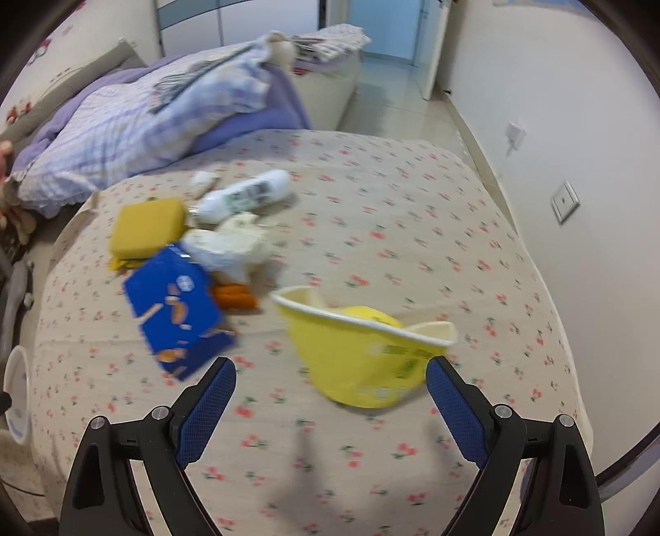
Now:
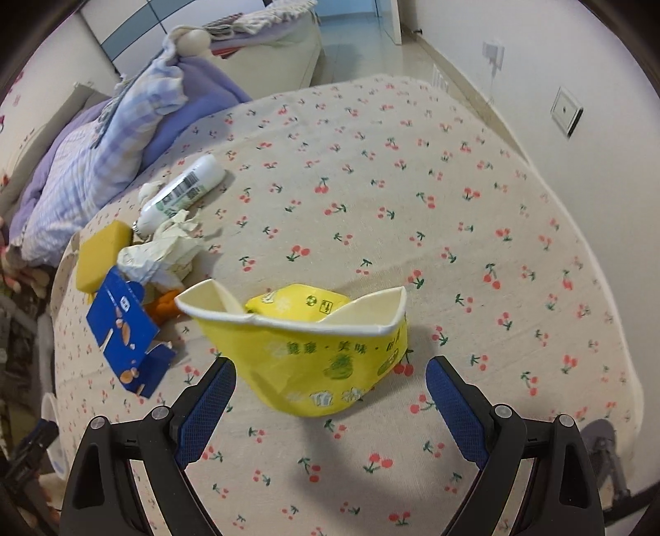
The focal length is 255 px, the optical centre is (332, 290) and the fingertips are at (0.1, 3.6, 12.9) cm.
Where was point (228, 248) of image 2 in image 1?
[293, 261]
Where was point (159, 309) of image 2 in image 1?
[220, 298]
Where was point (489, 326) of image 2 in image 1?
[486, 360]
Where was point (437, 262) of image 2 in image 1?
[457, 310]
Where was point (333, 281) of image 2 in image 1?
[385, 310]
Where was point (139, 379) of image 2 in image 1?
[183, 361]
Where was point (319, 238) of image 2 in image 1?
[374, 274]
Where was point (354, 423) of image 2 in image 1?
[391, 418]
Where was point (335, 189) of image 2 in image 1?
[387, 238]
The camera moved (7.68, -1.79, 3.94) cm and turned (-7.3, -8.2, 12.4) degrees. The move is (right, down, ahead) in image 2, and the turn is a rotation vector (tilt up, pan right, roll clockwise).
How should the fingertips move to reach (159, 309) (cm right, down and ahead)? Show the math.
In image 1: (220, 298)
Lens distortion: too large to triangulate
Estimated depth ≈ 17.4 cm
Right of the camera ≈ -14.1 cm
Down from the camera ≈ 1.5 cm
From the fingertips = (right, down, depth) - fingertips = (-14.1, 1.5, 17.4) - (0.1, 3.6, 12.9) = (-14.2, -2.1, 4.5) cm
Between the fingers? no
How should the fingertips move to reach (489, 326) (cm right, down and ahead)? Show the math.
In image 1: (486, 360)
Lens distortion: too large to triangulate
Estimated depth ≈ 14.2 cm
Right of the camera ≈ 10.3 cm
Down from the camera ≈ 2.4 cm
From the fingertips = (right, down, depth) - fingertips = (10.3, 2.4, 14.2) - (0.1, 3.6, 12.9) = (10.2, -1.2, 1.3) cm
Between the fingers? no
